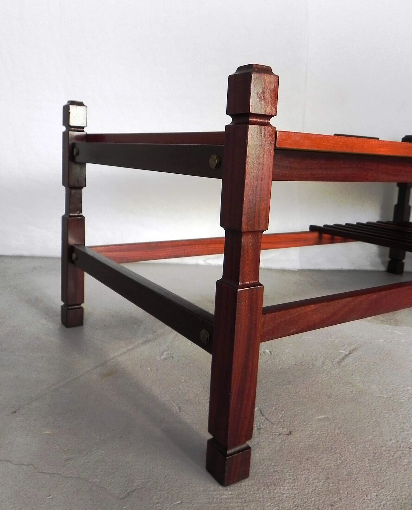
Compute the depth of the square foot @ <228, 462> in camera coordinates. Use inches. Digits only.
38.2
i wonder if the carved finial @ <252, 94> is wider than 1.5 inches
Yes.
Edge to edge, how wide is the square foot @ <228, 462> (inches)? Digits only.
1.9
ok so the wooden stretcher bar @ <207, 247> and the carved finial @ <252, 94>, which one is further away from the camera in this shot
wooden stretcher bar
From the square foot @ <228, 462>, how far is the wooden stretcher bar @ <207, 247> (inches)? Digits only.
24.0
